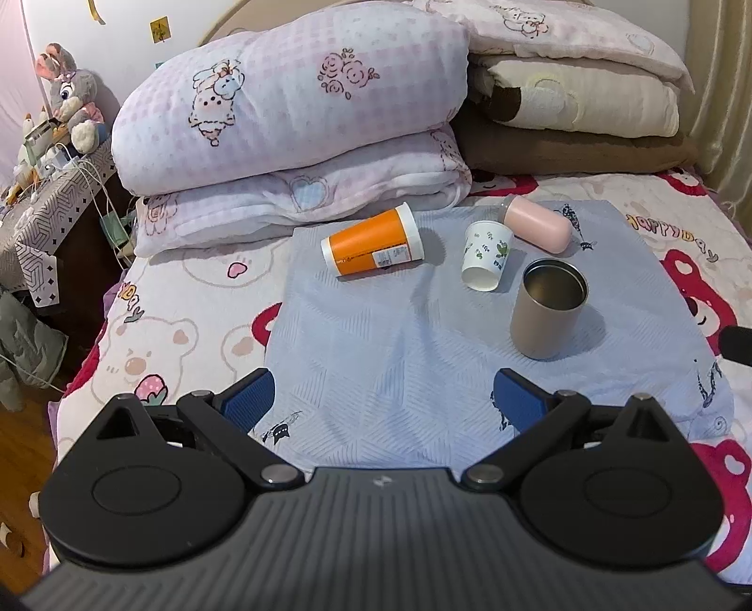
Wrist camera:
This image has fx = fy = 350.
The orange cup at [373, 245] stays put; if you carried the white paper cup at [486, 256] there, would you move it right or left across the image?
left
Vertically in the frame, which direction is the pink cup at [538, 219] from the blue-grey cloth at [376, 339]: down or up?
up
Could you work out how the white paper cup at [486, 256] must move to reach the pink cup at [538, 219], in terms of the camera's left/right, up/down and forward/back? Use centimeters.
right: 9.6 cm, up: 6.2 cm and forward: 3.7 cm
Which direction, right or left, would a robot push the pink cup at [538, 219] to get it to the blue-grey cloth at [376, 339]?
left
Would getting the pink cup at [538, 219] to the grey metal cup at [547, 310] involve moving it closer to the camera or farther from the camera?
closer
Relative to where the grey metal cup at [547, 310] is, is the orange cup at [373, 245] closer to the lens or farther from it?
farther
